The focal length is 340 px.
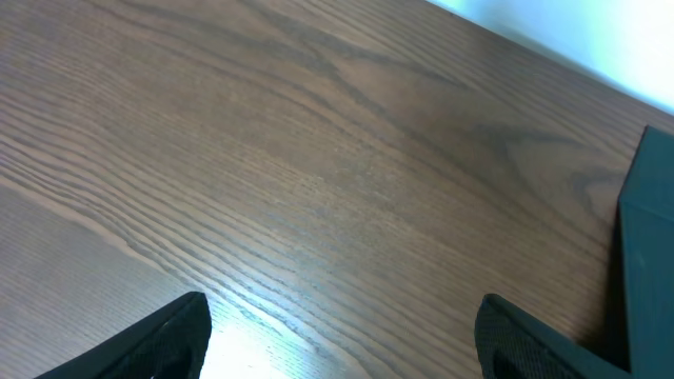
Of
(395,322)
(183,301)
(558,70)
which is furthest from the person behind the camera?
(558,70)

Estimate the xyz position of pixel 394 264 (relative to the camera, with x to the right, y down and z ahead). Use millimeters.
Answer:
(51, 69, 319)

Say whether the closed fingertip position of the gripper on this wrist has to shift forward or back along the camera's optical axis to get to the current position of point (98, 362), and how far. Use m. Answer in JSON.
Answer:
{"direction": "back", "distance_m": 0.037}

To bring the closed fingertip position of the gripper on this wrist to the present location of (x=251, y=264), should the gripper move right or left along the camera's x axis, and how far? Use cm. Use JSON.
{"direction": "left", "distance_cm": 8.2}

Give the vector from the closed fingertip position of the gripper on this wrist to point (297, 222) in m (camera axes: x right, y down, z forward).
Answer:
(-0.039, -0.003, 0.228)

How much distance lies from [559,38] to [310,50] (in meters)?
0.25

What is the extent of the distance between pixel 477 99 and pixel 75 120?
0.40 meters

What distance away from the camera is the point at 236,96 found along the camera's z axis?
0.34 metres

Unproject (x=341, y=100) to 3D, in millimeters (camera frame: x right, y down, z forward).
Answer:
(2, -88, 336)

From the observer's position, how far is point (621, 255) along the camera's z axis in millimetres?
317

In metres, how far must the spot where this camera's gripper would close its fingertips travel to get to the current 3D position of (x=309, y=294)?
0.23

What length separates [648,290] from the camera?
0.902 feet

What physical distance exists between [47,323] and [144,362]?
1.162 ft

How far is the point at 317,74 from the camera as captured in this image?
339mm

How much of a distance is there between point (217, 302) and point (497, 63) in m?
0.36

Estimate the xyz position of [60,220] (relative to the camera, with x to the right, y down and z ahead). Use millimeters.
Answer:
(-270, 29, 327)

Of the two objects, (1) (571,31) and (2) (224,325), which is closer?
(2) (224,325)

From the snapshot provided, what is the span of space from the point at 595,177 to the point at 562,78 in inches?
4.02

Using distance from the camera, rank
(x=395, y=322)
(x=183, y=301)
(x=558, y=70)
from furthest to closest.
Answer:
(x=558, y=70) → (x=395, y=322) → (x=183, y=301)

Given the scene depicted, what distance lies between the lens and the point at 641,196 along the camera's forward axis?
12.68 inches

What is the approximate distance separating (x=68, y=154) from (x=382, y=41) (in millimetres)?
331

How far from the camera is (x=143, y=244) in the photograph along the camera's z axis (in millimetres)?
323

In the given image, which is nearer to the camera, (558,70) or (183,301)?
(183,301)

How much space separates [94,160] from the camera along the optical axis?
33.3 centimetres

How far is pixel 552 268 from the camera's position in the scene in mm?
316

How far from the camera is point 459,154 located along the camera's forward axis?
32.9cm

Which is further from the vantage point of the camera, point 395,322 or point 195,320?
point 395,322
